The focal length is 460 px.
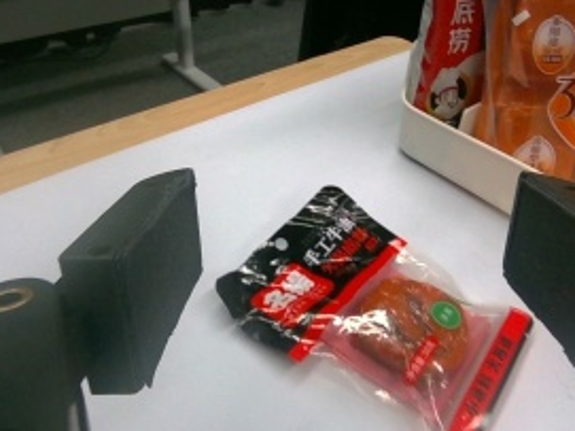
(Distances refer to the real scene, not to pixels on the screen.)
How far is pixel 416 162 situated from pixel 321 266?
0.158 m

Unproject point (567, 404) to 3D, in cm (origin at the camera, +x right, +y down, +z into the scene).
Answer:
(14.8, 10.0, 22.9)

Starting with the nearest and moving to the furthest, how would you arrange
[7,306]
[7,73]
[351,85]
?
[7,306]
[351,85]
[7,73]

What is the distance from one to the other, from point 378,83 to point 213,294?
1.059 ft

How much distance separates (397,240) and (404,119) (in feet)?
0.383

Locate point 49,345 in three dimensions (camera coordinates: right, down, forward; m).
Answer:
(-0.029, 0.016, 0.058)

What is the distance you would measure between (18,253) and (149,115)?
0.188 metres

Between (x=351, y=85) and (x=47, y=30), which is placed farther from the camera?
(x=47, y=30)

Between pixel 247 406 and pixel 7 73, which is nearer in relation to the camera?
pixel 247 406

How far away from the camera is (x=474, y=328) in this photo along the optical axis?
0.811 ft

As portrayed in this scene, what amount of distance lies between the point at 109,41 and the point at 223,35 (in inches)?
20.02

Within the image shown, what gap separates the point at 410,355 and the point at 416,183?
173 millimetres

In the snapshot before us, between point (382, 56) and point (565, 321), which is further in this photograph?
point (382, 56)

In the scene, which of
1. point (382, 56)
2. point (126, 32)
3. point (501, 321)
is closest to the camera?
point (501, 321)

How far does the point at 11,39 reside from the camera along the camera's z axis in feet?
4.858

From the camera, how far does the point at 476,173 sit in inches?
13.11

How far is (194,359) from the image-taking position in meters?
0.243

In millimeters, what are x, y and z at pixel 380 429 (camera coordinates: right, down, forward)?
(45, 104, 218)

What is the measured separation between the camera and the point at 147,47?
6.811ft

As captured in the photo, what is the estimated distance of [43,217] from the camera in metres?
0.317

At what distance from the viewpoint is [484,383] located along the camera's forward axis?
8.88 inches

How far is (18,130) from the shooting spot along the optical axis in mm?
1554

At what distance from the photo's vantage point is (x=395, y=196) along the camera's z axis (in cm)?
35.1
